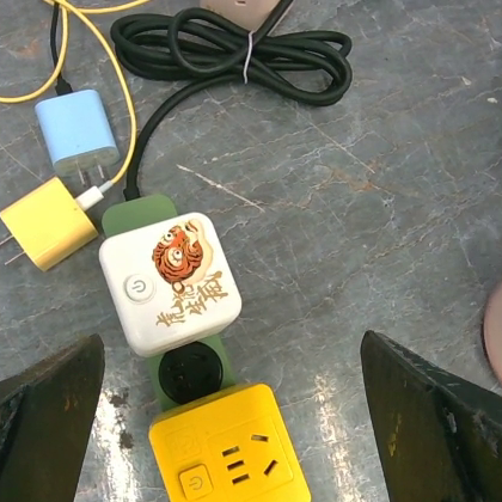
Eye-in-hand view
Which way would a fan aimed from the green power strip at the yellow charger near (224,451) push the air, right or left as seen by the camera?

right

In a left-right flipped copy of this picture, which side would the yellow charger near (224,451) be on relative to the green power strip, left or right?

left

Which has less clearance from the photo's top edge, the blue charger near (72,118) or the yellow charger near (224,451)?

the blue charger

